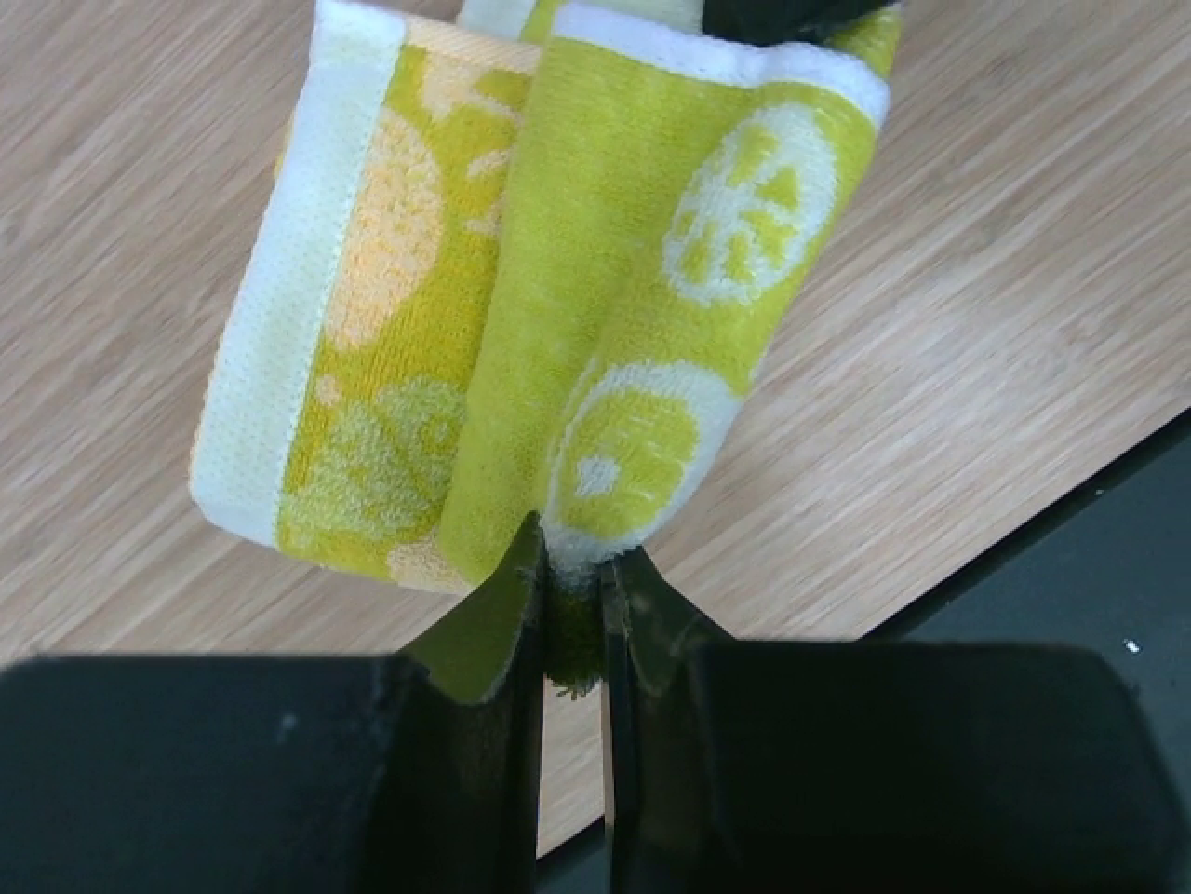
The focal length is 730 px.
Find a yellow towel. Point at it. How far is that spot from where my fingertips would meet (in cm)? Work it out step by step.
Where the fingertips would meet: at (580, 540), depth: about 14.9 cm
Yellow towel: at (689, 166), depth: about 13.1 cm
Ahead = object depth - fingertip depth = 13.1 - 14.9 = -1.8 cm
Right of the fingertips: about 2.0 cm
Down from the fingertips: about -6.9 cm
Straight-line distance = sqrt(ahead^2 + right^2 + down^2) = sqrt((-1.8)^2 + 2.0^2 + (-6.9)^2) = 7.4 cm
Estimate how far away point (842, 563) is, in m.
0.184
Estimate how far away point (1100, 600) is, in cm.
17.9
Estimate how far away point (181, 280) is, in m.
0.184
